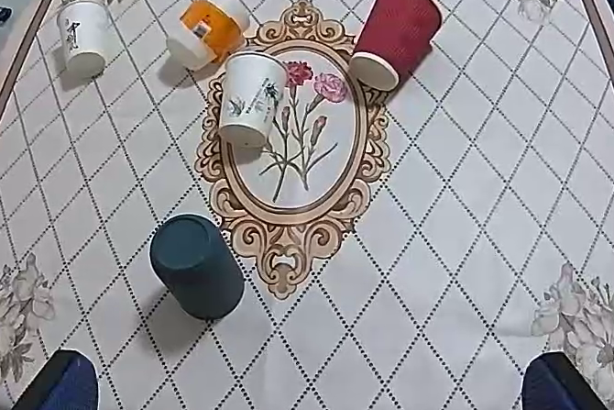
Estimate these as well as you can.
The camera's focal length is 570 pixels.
Q: To get to the red cup at <405, 17> in this view, which way must the white cup at <253, 83> slide, left or right?
A: Right.
Q: Does the white cup at <253, 83> measure under 2.7 cm across? Yes or no?
A: No.
Q: Someone wants to drag the orange-and-white cup at <212, 26> to the red cup at <405, 17>. Do they drag it right or left in the picture?
A: Right.
